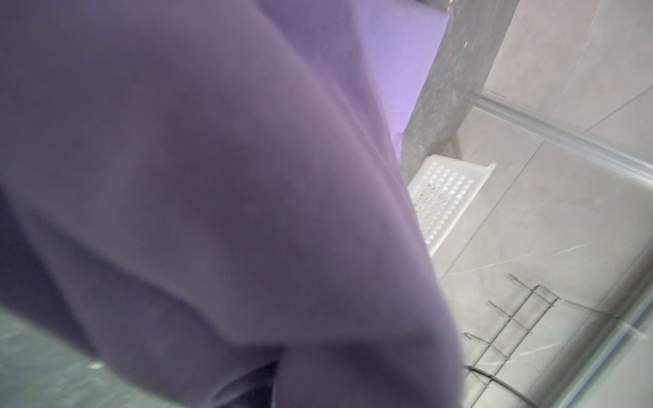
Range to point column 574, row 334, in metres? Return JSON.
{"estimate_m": 0.493}
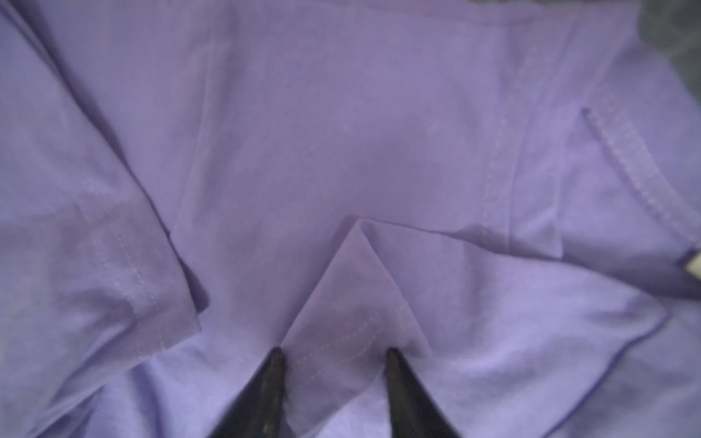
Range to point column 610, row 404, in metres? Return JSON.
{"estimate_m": 0.085}
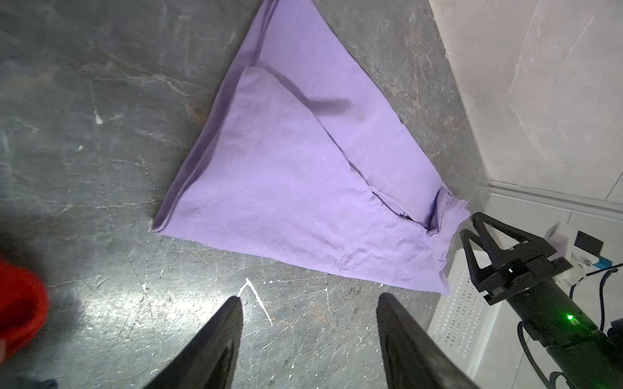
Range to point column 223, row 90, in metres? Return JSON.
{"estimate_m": 0.153}
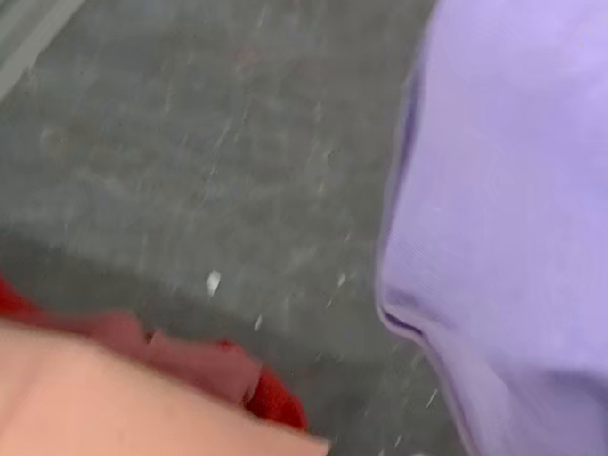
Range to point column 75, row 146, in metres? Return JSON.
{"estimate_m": 0.413}
